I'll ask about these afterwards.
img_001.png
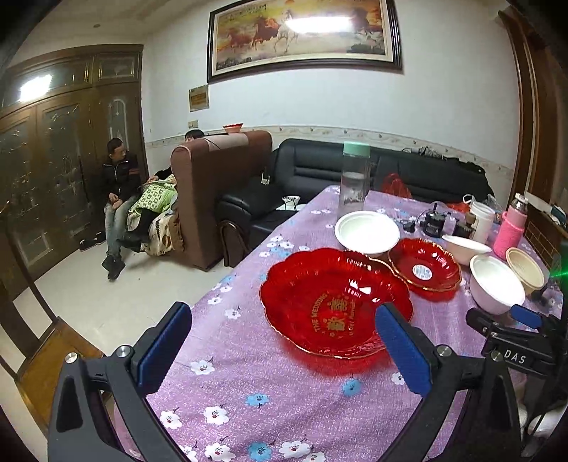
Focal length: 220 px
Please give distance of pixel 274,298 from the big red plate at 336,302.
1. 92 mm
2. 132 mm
1. 92 mm
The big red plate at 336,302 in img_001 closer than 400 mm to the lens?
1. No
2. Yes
2. Yes
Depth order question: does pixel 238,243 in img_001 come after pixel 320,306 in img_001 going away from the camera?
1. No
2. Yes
2. Yes
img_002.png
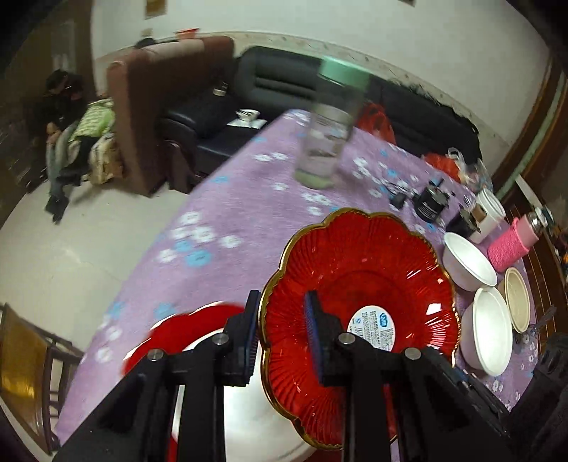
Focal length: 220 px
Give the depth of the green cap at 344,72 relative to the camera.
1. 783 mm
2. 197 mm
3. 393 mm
2. 197 mm
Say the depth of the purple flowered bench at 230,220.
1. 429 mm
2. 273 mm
2. 273 mm
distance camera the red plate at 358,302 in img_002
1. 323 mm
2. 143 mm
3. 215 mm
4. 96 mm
2. 143 mm
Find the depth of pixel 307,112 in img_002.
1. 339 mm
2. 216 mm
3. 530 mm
3. 530 mm
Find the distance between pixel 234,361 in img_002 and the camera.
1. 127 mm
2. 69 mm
2. 69 mm
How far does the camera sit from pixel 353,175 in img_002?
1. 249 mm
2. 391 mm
2. 391 mm
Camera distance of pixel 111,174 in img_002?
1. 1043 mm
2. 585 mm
1. 1043 mm
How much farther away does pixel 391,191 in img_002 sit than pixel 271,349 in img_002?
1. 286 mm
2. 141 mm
1. 286 mm
